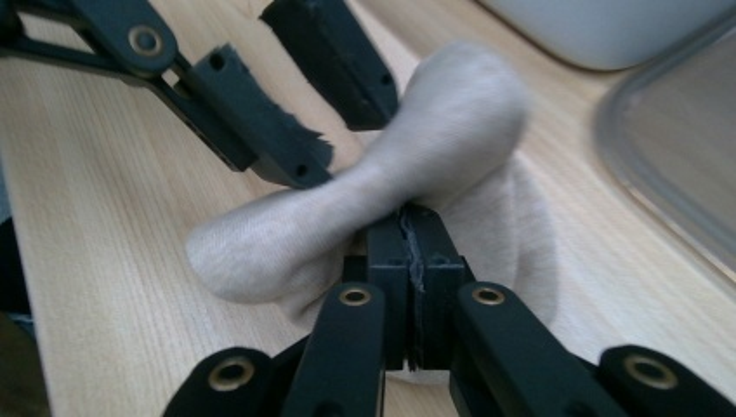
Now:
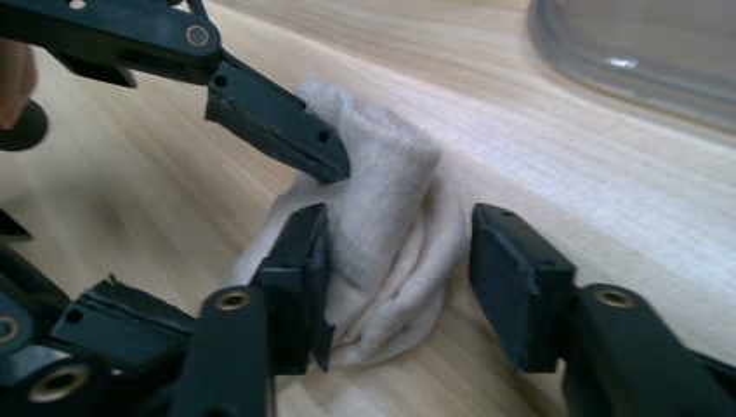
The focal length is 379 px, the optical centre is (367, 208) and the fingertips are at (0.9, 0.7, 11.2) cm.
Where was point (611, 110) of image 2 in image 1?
[637, 218]
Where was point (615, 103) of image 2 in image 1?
[642, 213]
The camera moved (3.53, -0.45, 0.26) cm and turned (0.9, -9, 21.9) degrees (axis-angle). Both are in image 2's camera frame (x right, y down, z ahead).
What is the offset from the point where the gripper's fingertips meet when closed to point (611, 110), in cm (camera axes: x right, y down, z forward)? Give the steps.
Same point in image 1: (637, 218)
Lens distortion: small
Corrected for the turn = (637, 218) rotated by (-0.9, 9, -21.9) degrees = (719, 98)
Disparity in x = 719 - 611 = 108 px
Pixels from centre = 719 - 367 = 352 px
Depth = (focal length · move right - pixels from centre · move ahead) / disparity = (379 · 3.53 - 352 · 0.26) / 108 = (1337.87 - 91.52) / 108 = 1246.35 / 108 = 11.5 cm
Right of the camera = (x - centre x) · depth / focal length = (611 - 367) · 11.5 / 379 = 7.4 cm
Down from the camera = (y - centre y) · depth / focal length = (110 - 208) · 11.5 / 379 = -3.0 cm
Offset = (right, down, depth) - fingertips = (7.4, -3.0, 11.5) - (0.9, 0.7, 11.2) = (6.5, -3.7, 0.3) cm
Between the fingers? no
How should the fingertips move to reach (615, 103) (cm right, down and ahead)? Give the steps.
Same point in image 1: (642, 213)
Lens distortion: small
Corrected for the turn = (642, 213) rotated by (-0.9, 9, -21.9) degrees = (723, 90)
Disparity in x = 723 - 615 = 108 px
Pixels from centre = 723 - 367 = 356 px
Depth = (focal length · move right - pixels from centre · move ahead) / disparity = (379 · 3.53 - 356 · 0.26) / 108 = (1337.87 - 92.56) / 108 = 1245.31 / 108 = 11.5 cm
Right of the camera = (x - centre x) · depth / focal length = (615 - 367) · 11.5 / 379 = 7.5 cm
Down from the camera = (y - centre y) · depth / focal length = (103 - 208) · 11.5 / 379 = -3.2 cm
Offset = (right, down, depth) - fingertips = (7.5, -3.2, 11.5) - (0.9, 0.7, 11.2) = (6.6, -3.9, 0.3) cm
Between the fingers? no
